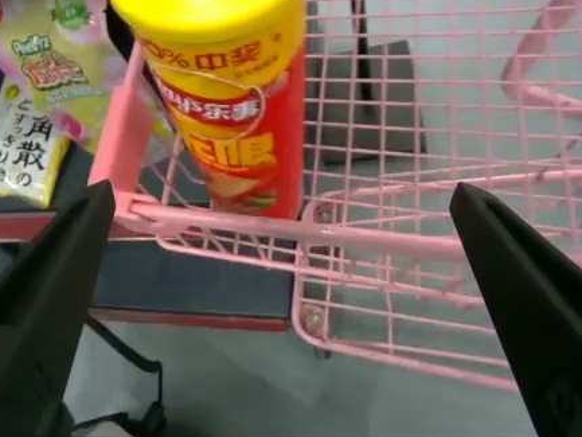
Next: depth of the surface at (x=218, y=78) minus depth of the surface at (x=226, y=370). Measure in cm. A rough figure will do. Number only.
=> -77
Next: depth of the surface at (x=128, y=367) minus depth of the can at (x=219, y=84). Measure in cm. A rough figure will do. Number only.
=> 79
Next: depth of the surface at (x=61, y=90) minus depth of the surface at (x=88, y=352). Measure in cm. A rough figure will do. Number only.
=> -57
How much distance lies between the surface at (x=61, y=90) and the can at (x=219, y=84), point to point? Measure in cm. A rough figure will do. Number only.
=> 32
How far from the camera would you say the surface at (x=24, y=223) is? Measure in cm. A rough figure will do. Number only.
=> 51
